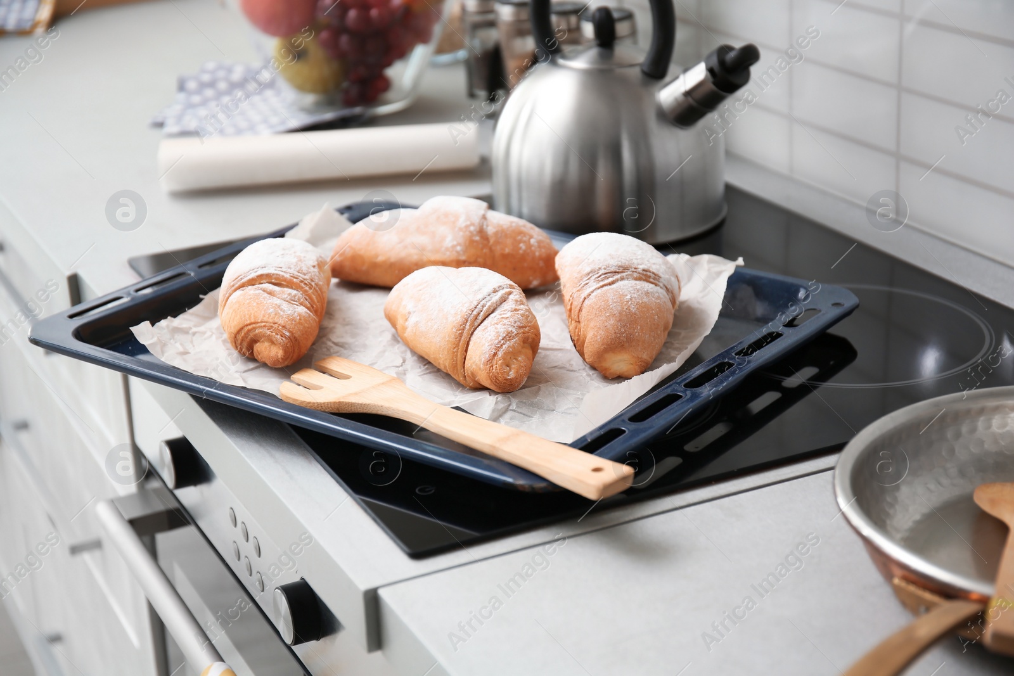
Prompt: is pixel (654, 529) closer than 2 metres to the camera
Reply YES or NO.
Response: YES

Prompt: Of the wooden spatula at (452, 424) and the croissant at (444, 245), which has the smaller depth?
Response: the wooden spatula

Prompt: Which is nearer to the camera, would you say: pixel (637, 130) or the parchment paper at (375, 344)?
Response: the parchment paper at (375, 344)

